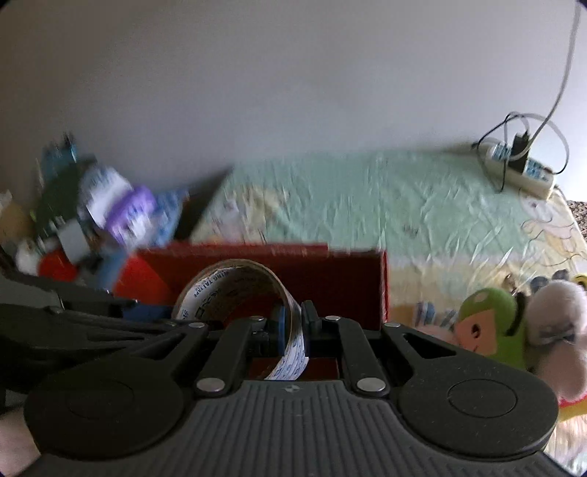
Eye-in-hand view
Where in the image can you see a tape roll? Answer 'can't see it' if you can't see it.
(235,283)
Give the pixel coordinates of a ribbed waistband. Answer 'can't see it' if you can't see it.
can't see it
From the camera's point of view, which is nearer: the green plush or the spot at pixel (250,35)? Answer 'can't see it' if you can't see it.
The green plush
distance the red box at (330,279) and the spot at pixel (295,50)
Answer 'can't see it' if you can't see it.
44.5 cm
